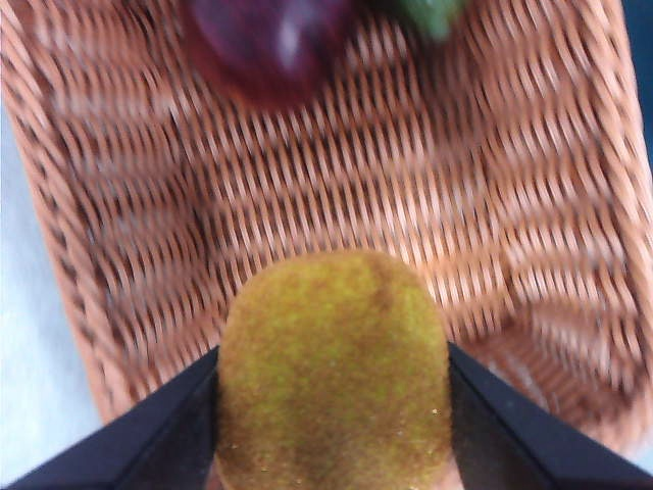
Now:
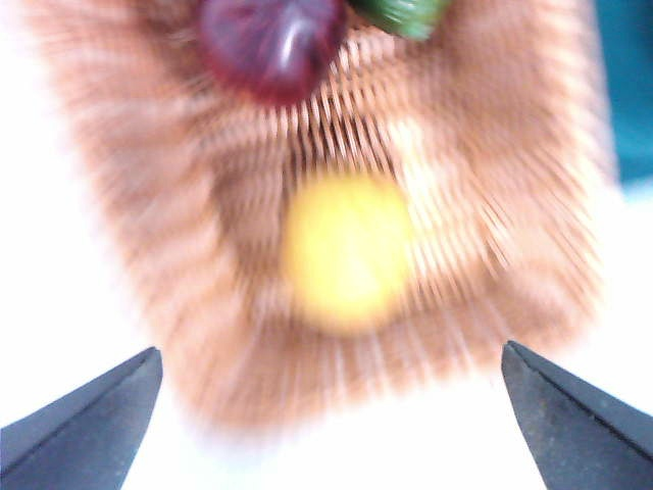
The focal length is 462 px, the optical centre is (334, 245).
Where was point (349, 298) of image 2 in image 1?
hidden
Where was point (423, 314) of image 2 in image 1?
hidden
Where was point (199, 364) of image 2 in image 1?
hidden
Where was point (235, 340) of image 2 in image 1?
hidden
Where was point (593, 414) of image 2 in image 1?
on the gripper
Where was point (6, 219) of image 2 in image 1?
out of view
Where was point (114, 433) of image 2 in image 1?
on the gripper
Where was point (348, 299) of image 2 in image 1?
hidden
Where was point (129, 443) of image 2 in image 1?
on the gripper
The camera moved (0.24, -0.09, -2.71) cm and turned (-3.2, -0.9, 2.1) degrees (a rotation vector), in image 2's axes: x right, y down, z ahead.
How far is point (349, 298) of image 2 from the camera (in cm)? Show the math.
In image 1: hidden, so can't triangulate
Estimated depth ~ 20.0 cm
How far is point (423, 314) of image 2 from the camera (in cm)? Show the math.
In image 1: hidden, so can't triangulate
Estimated depth ~ 23.7 cm
